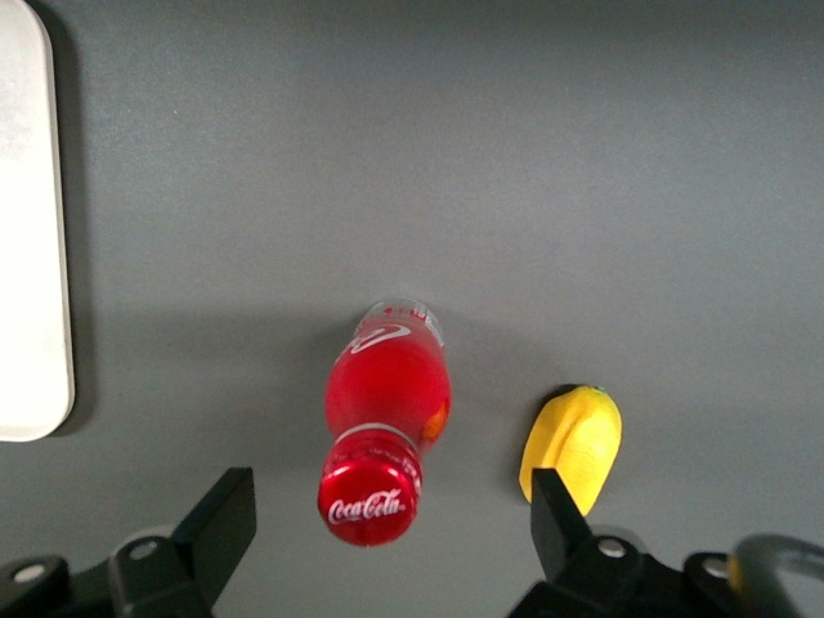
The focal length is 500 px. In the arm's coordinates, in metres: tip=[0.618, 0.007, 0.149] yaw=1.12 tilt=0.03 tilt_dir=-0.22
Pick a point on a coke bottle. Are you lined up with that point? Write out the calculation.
Coke bottle: pixel (388, 389)
Going straight down, the gripper lands at: (386, 479)
Gap right in the image ≈ 0.001 m
Gap up in the image ≈ 0.025 m
Image right, in the arm's axes = (cos(yaw), sin(yaw)) = (cos(1.12), sin(1.12)) = (0.436, 0.900)
Image up, in the arm's axes = (-sin(yaw), cos(yaw)) = (-0.900, 0.436)
Move = gap right × image right + gap up × image up = 0.001 × (0.436, 0.900) + 0.025 × (-0.900, 0.436) = (-0.022, 0.012) m
New position = tip + move = (0.618, 0.007) + (-0.022, 0.012) = (0.596, 0.019) m
Distance to move = √((-0.022)² + 0.012²) = 0.025 m
Lined up (within 0.02 m)? 0.025 ≥ 0.02, so no
